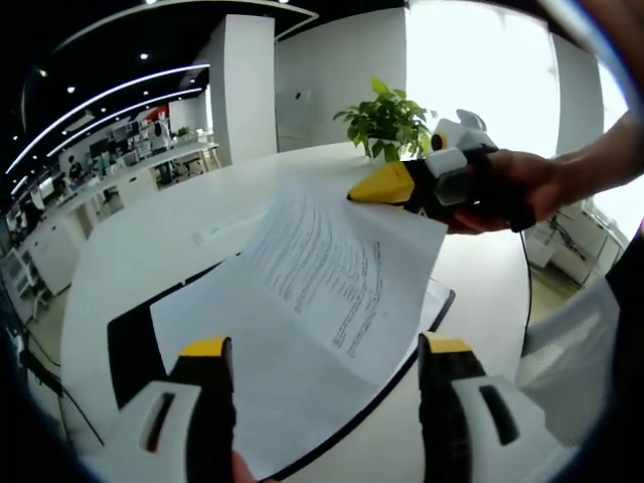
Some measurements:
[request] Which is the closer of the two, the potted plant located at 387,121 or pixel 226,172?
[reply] potted plant located at 387,121
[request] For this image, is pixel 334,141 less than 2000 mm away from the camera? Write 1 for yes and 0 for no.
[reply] 0
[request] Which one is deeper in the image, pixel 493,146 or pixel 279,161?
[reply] pixel 279,161
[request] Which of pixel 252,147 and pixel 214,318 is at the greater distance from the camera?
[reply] pixel 252,147
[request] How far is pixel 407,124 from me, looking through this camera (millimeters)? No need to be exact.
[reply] 633
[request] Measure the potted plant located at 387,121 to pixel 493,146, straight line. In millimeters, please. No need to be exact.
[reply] 619
